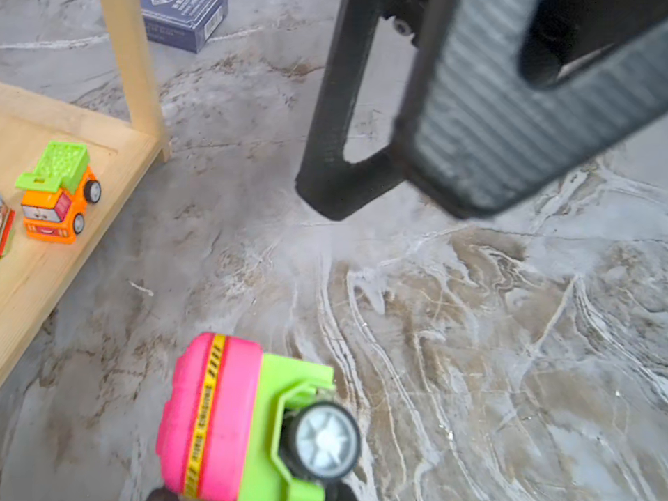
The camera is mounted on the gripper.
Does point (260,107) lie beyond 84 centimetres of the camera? no
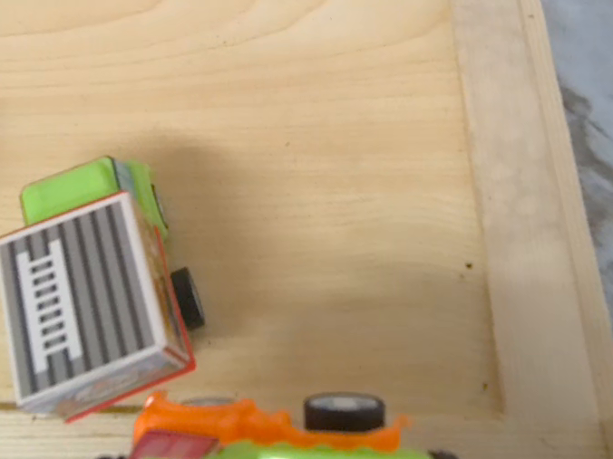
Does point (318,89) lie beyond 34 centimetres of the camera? no
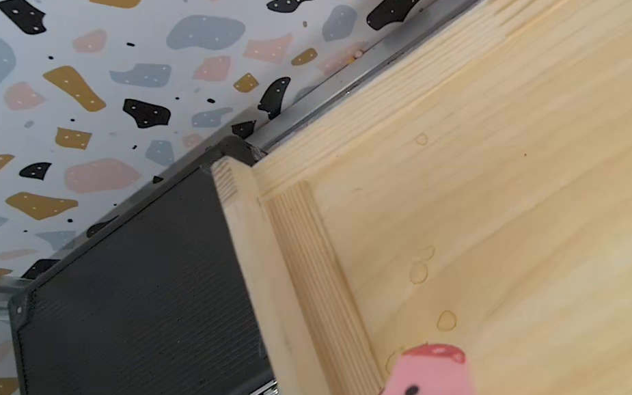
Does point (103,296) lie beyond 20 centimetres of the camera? yes
